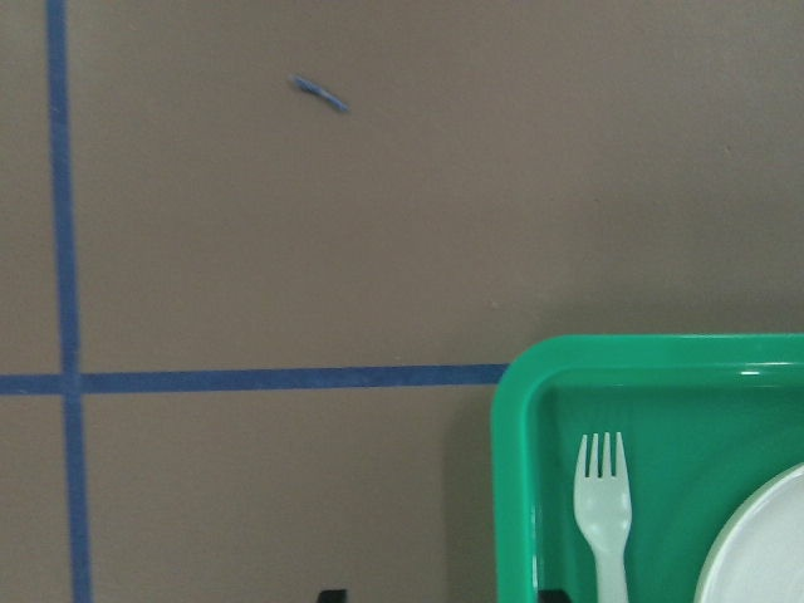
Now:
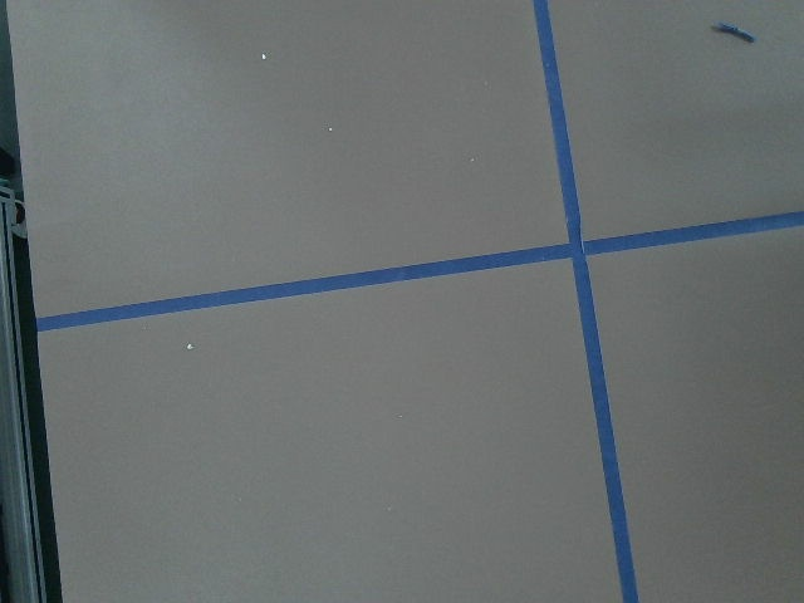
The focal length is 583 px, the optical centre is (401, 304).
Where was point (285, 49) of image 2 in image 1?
out of view
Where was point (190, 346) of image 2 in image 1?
out of view
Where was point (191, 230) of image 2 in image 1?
out of view
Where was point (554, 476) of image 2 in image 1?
out of view
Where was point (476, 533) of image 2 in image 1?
out of view
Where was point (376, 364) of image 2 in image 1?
out of view
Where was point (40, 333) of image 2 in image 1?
out of view
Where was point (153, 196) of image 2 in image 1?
out of view
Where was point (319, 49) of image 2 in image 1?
out of view
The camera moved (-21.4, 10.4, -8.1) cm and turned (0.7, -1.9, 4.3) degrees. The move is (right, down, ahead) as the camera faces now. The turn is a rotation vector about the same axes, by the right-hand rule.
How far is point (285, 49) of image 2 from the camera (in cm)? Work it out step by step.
In image 1: out of view, so can't triangulate
Depth by eye ≈ 42.5 cm
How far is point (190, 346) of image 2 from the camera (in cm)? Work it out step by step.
In image 1: out of view, so can't triangulate
Depth by eye ≈ 42.1 cm
